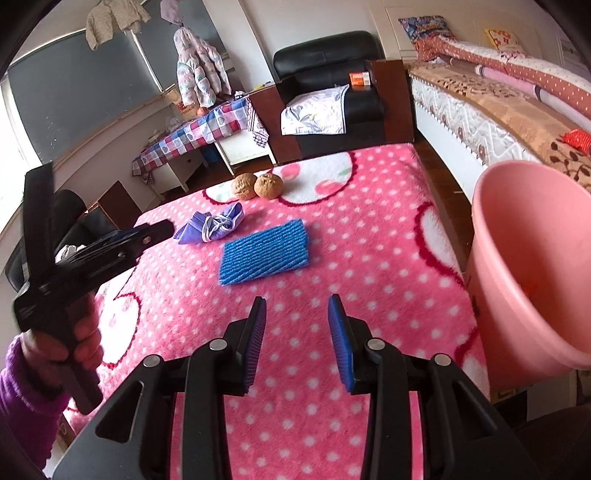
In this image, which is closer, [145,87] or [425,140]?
[425,140]

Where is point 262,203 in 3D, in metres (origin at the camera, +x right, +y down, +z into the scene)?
(-0.045, -0.052, 0.293)

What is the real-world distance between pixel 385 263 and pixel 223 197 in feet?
0.850

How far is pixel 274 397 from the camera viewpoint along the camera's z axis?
130 millimetres

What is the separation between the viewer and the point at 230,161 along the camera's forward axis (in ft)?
5.329

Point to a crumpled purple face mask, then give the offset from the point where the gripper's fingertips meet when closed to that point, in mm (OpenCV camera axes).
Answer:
(214, 225), offset (-98, -58, 130)

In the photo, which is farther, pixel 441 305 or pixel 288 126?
pixel 288 126

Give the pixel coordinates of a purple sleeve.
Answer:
(22, 388)

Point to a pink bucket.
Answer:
[536, 266]

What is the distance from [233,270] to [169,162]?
1.915 metres

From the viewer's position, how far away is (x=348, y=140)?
4.128 feet

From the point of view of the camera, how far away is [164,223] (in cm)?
19.5

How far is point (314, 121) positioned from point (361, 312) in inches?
49.65

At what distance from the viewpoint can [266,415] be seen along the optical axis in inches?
4.78

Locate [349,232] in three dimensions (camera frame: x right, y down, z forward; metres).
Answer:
(0.050, -0.010, 0.210)

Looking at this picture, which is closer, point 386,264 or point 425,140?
point 386,264

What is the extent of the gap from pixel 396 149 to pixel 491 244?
0.198 meters

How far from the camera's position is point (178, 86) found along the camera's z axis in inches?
50.34

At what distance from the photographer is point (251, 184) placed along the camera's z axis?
291 mm

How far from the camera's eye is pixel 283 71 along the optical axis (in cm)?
141.5
